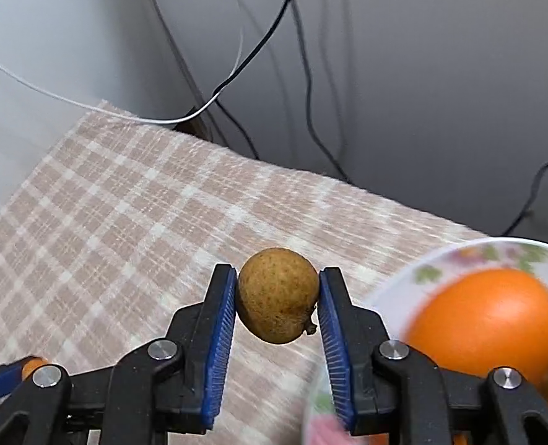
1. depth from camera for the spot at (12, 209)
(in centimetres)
34.2 cm
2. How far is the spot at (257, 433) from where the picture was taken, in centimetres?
18.8 cm
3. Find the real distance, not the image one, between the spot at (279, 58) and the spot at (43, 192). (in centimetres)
29.4 cm
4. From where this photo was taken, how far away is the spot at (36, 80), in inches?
13.2 in
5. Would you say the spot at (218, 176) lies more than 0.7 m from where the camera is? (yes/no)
no
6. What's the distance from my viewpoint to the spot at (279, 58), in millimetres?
395 mm
